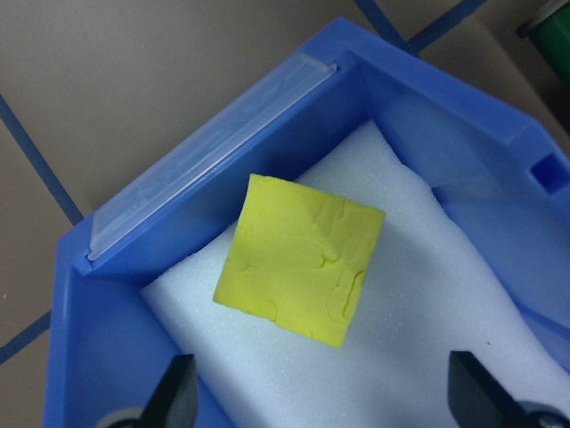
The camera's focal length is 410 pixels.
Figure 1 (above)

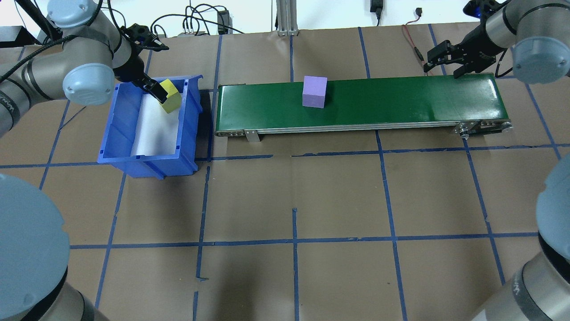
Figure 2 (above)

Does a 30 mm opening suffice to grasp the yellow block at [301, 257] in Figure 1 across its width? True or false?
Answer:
false
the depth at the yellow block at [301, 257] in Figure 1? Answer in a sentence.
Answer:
I'd estimate 175 mm.
